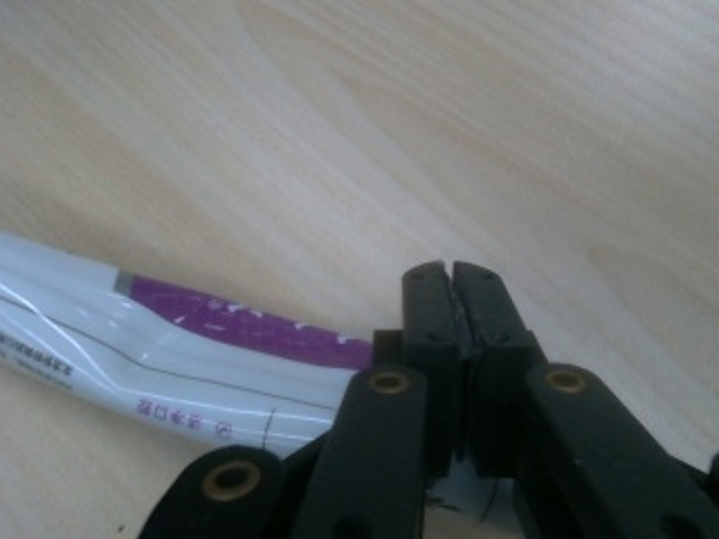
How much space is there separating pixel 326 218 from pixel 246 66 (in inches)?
2.61

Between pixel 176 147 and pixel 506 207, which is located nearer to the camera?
pixel 506 207

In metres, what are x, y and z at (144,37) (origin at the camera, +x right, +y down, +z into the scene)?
(-0.076, -0.083, 0.181)

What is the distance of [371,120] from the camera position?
15.8 cm

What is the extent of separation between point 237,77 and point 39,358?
0.349 ft

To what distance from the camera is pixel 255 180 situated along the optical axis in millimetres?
156

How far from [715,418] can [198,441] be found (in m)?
0.124

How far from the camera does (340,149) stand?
156 mm

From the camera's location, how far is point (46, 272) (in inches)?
4.88

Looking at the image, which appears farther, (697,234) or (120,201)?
(120,201)

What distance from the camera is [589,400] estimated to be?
0.064 m

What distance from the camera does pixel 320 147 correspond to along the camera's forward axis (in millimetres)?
157

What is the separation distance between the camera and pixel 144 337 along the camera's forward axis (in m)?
0.118

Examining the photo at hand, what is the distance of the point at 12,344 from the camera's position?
11.5 cm

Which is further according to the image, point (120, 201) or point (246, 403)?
point (120, 201)

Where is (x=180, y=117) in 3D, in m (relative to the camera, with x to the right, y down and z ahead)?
(-0.059, -0.050, 0.167)

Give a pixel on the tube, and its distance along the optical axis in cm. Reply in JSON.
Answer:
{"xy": [151, 337], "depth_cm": 11.8}

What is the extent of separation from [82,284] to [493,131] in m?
0.122
